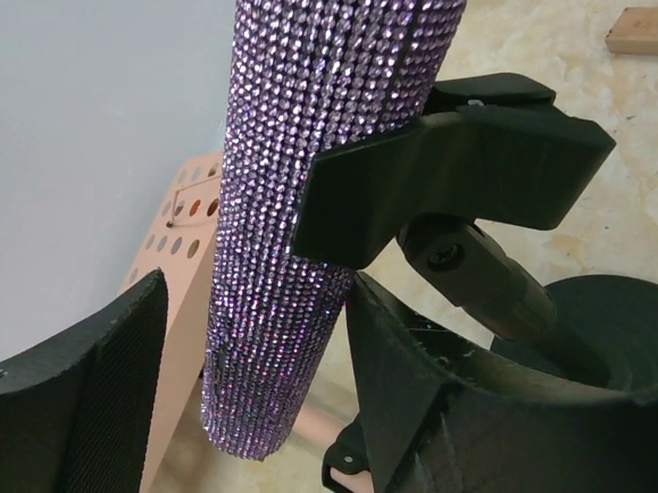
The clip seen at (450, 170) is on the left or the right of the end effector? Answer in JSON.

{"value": "right"}

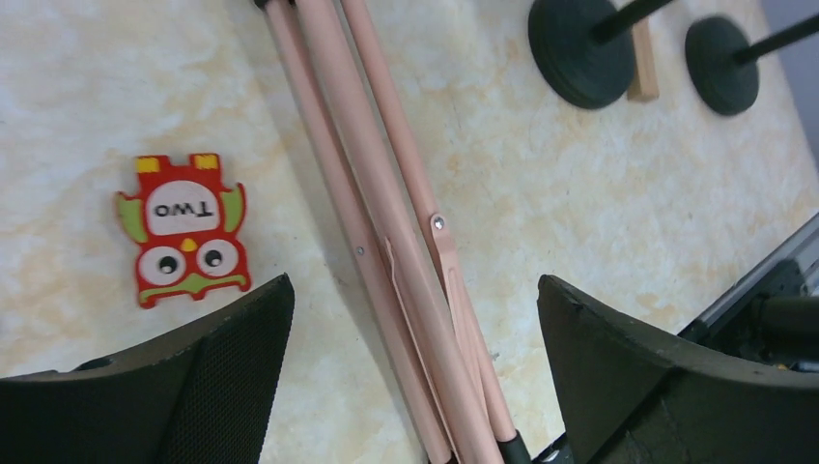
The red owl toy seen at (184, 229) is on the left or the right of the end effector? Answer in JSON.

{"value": "left"}

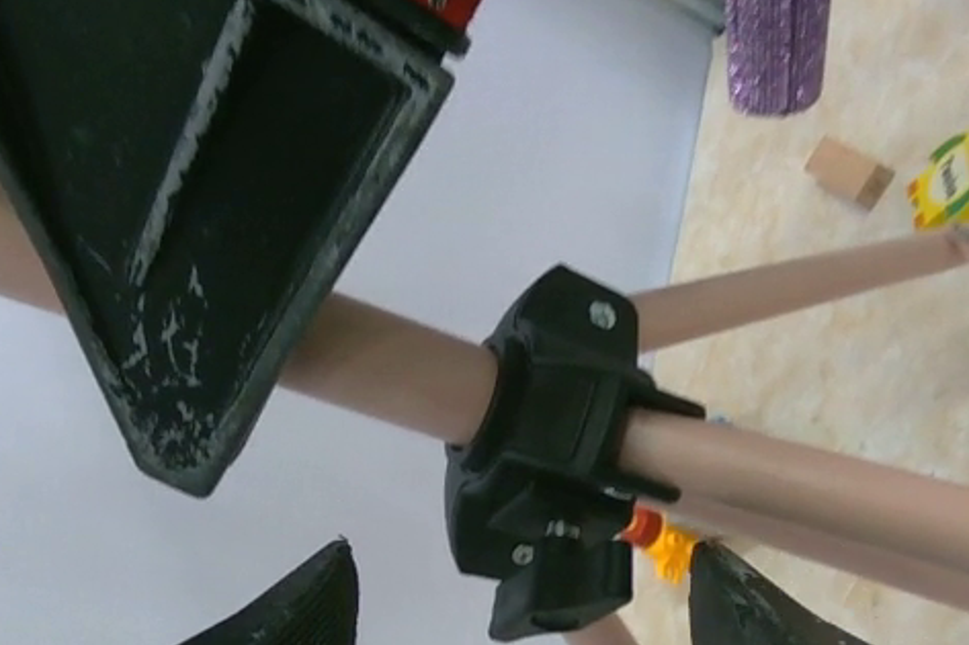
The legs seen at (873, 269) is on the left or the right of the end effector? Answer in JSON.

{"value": "right"}

